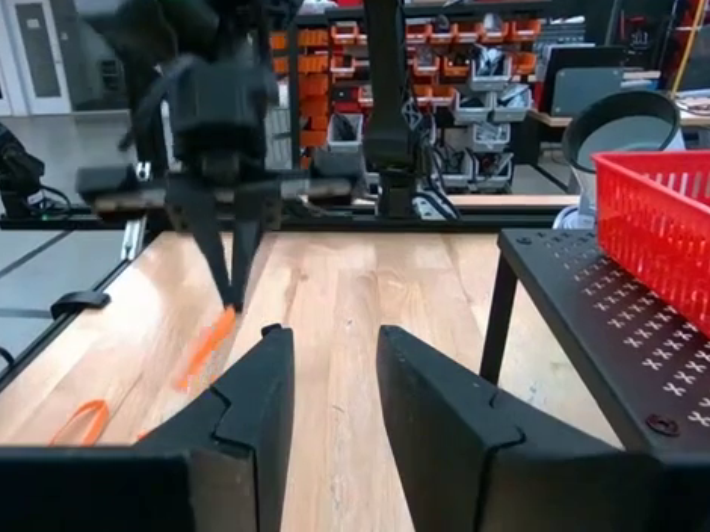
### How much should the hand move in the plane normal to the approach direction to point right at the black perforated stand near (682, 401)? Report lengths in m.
It's 0.135 meters right and 0.055 meters down.

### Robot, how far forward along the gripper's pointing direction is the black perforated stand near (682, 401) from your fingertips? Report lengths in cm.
I'd say 5.4 centimeters.

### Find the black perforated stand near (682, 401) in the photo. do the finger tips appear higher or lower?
The finger tips are higher in the photo.

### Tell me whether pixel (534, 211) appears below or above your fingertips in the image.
In the image, pixel (534, 211) is above the fingertips.

